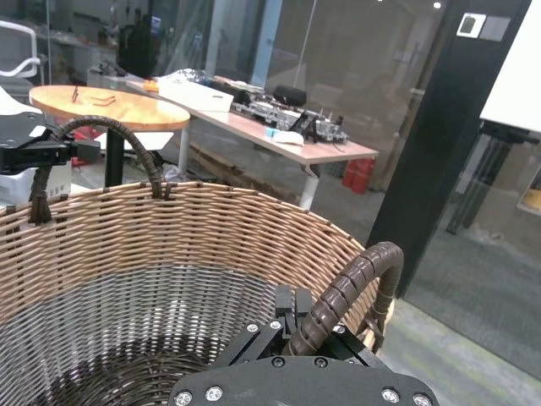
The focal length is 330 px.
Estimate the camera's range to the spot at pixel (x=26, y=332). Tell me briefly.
The estimated depth of the spot at pixel (x=26, y=332) from the camera is 320 millimeters.
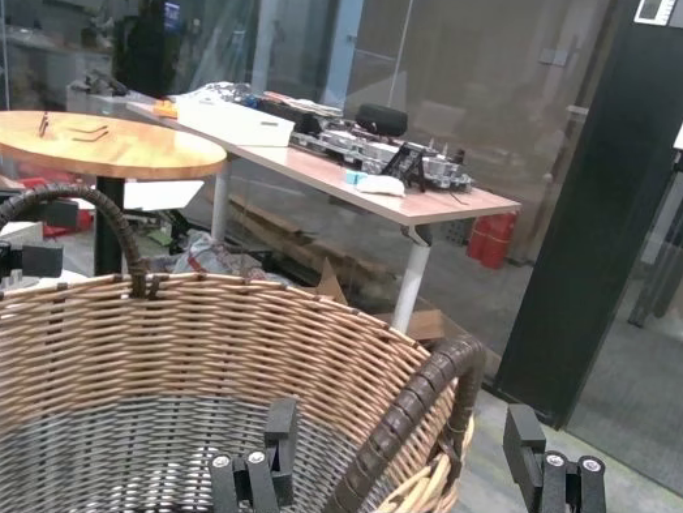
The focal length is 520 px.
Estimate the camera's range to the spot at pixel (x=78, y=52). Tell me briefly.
The estimated depth of the spot at pixel (x=78, y=52) from the camera is 3511 millimeters.
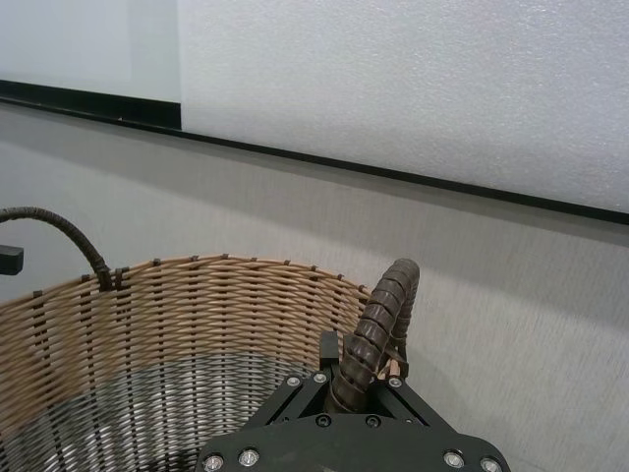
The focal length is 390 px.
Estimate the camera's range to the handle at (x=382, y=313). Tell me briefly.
The estimated depth of the handle at (x=382, y=313) from the camera is 141 millimeters.
